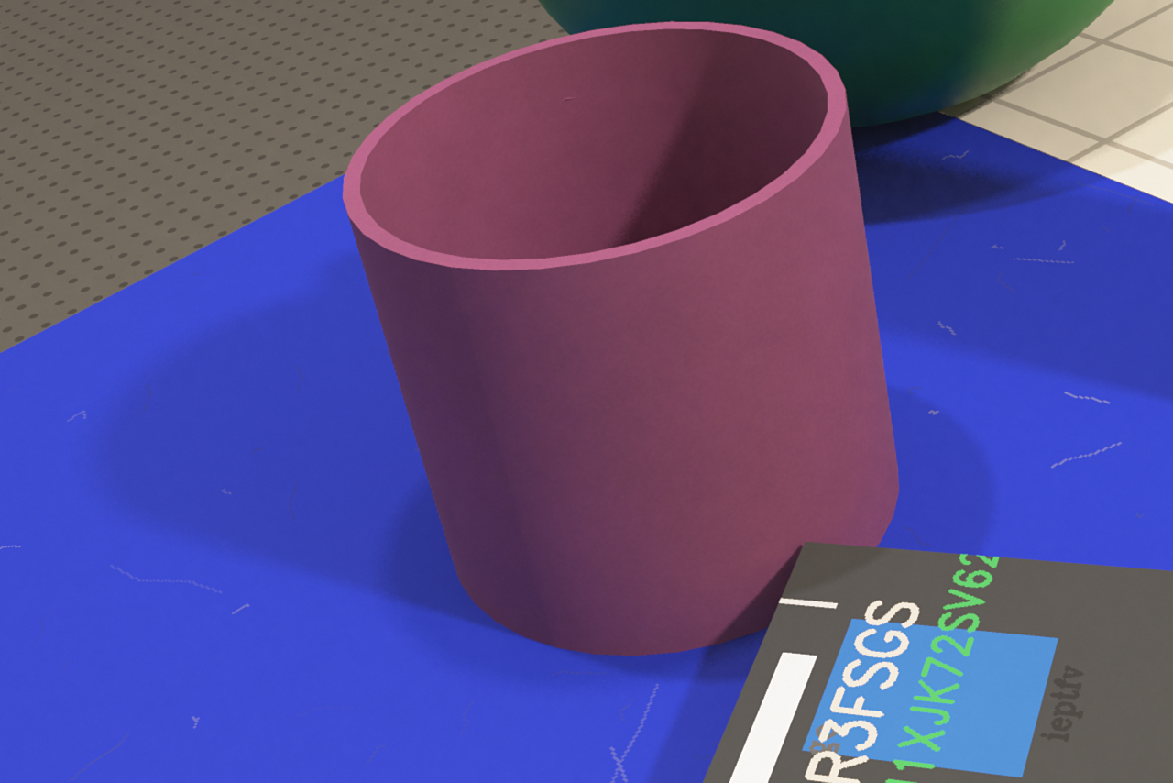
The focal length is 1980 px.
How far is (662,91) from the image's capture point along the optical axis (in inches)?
14.61

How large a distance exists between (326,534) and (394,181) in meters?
0.077

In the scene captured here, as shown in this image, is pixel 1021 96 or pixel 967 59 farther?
pixel 1021 96

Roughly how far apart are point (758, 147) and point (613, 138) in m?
0.029

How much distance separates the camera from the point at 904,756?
290 mm

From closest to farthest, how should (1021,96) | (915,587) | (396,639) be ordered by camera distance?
(915,587) → (396,639) → (1021,96)

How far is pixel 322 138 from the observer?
239.3 centimetres

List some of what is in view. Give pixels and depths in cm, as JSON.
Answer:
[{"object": "mug", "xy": [643, 365], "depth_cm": 30.8}]

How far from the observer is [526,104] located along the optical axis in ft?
1.219

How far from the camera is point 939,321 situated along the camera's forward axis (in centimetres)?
40.9

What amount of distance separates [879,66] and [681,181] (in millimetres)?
76

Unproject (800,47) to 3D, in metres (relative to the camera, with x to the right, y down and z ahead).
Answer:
(0.037, -0.060, 0.345)

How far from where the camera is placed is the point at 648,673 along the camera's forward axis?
33.8cm

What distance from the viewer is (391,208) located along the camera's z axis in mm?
353

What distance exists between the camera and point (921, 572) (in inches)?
12.72

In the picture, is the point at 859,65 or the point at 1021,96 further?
the point at 1021,96

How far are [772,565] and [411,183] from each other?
9.5 cm

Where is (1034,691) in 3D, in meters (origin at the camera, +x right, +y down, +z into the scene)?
(0.067, 0.045, 0.296)
